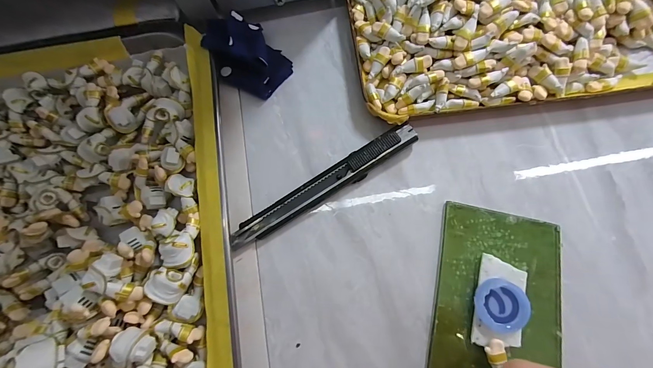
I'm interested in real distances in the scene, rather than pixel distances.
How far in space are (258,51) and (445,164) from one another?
14.1cm

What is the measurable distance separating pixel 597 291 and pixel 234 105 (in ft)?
0.82

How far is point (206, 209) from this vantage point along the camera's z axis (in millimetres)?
169

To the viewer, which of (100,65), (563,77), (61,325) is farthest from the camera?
(100,65)

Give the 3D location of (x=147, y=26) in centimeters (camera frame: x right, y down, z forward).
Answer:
(-12.3, -10.8, 19.8)

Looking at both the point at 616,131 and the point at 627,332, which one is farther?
the point at 616,131

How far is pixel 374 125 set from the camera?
7.62 inches

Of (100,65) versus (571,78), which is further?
(100,65)

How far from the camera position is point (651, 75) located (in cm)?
17.9

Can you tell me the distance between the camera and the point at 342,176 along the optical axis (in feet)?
0.59

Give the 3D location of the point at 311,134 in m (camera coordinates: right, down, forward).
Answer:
(-0.010, -0.033, 0.195)

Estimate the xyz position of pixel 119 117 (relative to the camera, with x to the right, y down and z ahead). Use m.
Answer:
(-0.132, -0.043, 0.185)

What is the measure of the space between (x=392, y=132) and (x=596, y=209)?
0.13 meters

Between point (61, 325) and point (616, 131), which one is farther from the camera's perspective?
point (616, 131)

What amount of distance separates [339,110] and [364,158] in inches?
1.64

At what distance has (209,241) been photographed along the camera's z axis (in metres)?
0.16

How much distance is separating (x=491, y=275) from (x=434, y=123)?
0.10 meters

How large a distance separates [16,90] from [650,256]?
1.352 ft

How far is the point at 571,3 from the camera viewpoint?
0.569 ft

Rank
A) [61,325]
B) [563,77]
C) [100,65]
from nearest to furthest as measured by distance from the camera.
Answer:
[61,325], [563,77], [100,65]

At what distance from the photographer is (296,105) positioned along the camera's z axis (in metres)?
0.20

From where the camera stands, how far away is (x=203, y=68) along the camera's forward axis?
0.611ft

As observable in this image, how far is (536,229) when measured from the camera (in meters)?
0.17
